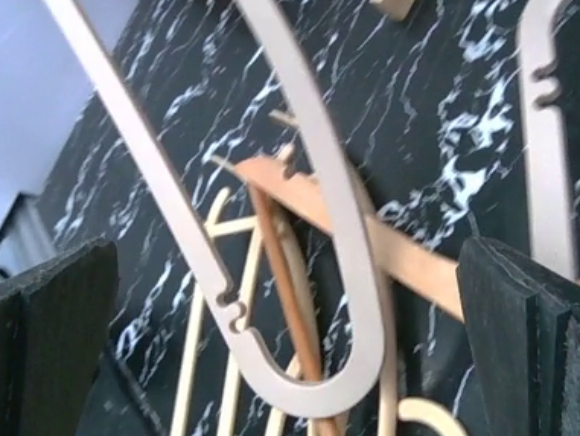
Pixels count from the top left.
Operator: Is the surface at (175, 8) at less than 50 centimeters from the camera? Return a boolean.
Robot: false
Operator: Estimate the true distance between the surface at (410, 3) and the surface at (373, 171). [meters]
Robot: They're about 0.118 meters apart.
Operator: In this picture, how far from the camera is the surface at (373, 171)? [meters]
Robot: That's 0.362 meters.
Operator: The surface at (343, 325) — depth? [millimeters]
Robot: I'd estimate 341 millimeters.
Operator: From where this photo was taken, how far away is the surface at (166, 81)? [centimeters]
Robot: The camera is 62.7 centimeters from the surface at (166, 81).
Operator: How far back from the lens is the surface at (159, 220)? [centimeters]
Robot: 53.7 centimeters.
